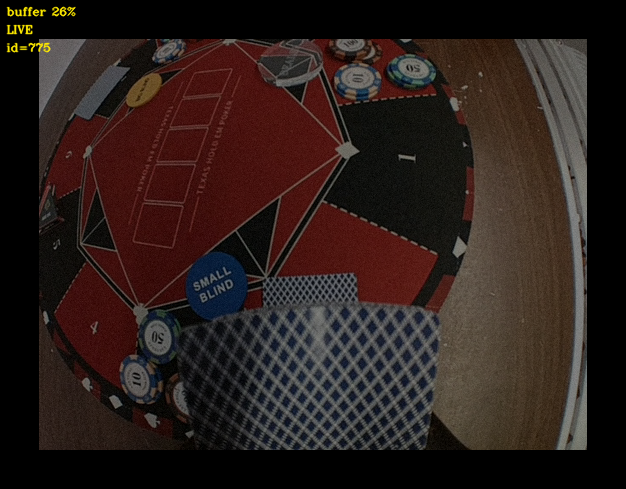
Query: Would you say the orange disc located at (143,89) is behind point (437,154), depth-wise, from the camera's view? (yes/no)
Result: Yes
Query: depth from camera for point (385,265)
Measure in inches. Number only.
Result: 7.3
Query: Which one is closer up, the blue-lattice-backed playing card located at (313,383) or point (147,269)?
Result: blue-lattice-backed playing card located at (313,383)
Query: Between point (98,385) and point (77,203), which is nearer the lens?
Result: point (98,385)
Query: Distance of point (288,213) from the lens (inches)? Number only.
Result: 7.9
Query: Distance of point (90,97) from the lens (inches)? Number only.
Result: 10.2
